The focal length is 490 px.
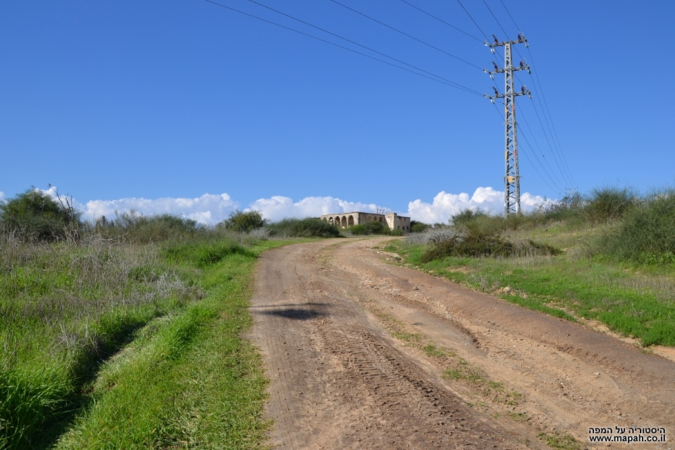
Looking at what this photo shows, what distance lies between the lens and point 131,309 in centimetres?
1016

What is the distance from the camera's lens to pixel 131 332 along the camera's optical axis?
30.1ft

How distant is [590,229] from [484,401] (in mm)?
16813

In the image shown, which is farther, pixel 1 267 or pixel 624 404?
pixel 1 267

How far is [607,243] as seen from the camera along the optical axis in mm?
14250

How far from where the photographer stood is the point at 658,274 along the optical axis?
38.7 ft

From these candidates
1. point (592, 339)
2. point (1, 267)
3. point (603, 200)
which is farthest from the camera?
point (603, 200)

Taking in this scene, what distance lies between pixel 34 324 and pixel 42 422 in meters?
3.94

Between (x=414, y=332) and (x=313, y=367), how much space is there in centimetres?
254

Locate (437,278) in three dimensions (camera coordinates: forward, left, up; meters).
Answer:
(14.30, -2.90, -1.57)

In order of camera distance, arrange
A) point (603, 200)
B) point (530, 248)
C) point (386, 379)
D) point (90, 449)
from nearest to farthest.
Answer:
point (90, 449)
point (386, 379)
point (530, 248)
point (603, 200)

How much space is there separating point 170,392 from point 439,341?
13.8ft

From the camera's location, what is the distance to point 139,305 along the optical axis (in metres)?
10.6

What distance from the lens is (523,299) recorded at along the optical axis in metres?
10.6

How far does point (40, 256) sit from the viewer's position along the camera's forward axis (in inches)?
508

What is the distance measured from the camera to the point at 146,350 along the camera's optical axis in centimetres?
755

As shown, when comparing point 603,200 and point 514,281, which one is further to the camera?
point 603,200

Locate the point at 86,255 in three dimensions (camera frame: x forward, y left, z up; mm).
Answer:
(12773, 6538, -790)

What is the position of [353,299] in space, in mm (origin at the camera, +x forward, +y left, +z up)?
(11344, -366, -1715)

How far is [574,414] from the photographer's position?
202 inches

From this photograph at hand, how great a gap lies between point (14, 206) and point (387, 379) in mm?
22456

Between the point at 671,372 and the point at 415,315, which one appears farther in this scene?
the point at 415,315

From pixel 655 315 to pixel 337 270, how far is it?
9449 millimetres
